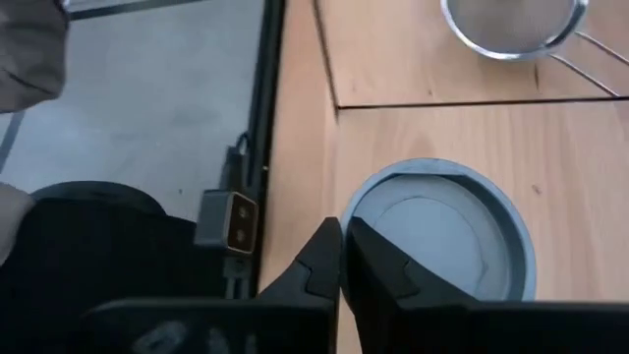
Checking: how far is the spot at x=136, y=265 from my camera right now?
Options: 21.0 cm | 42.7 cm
42.7 cm
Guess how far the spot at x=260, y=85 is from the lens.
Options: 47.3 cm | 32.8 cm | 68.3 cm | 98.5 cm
32.8 cm
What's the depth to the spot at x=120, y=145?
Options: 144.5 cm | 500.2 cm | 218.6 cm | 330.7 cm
144.5 cm
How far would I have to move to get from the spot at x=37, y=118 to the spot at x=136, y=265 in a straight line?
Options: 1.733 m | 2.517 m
1.733 m
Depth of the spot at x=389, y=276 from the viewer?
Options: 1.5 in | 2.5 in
2.5 in
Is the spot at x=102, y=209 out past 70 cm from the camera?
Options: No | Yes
No
